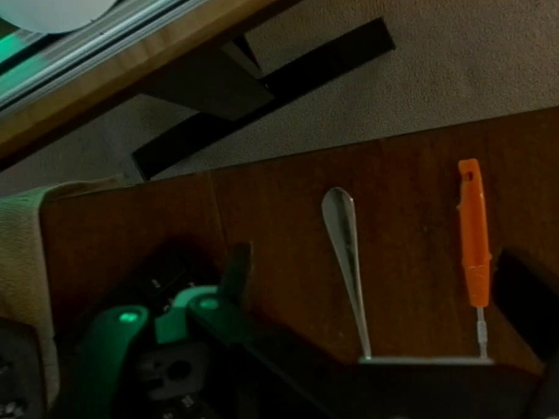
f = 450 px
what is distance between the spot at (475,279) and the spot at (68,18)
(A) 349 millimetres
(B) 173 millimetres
(A)
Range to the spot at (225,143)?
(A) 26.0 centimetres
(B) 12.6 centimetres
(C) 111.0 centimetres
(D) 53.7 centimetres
(C)
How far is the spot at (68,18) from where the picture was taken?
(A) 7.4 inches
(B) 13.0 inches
(B)
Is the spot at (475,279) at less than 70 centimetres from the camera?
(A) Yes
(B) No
(A)
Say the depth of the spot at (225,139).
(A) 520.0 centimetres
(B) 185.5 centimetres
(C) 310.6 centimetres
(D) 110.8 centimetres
(D)
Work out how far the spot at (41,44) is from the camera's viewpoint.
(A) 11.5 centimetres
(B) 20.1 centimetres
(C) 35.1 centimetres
(C)
